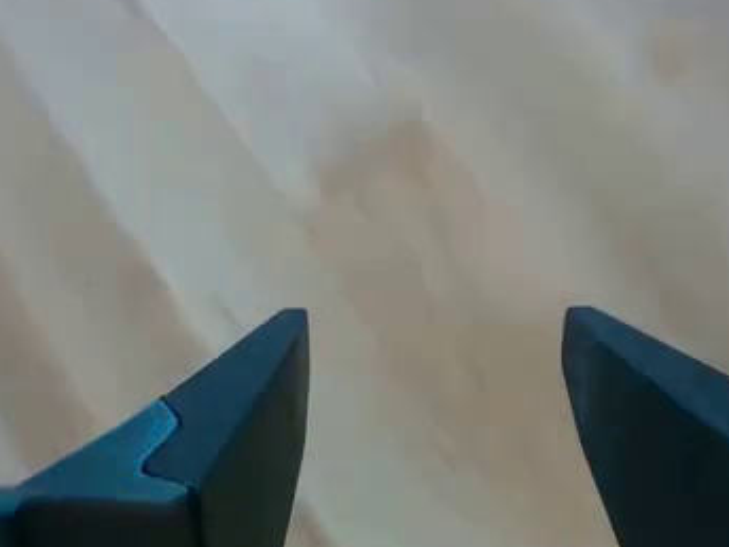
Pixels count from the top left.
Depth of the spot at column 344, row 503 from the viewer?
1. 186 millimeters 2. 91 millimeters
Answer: 1.
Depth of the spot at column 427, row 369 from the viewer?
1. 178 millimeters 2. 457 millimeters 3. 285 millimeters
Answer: 1.
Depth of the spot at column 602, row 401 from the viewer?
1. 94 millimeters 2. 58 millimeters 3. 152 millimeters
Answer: 1.
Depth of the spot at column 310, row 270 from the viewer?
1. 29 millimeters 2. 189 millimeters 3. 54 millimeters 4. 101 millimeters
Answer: 2.
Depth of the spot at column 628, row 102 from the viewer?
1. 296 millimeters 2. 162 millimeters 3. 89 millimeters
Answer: 2.
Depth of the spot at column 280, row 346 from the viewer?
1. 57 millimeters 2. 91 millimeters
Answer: 2.
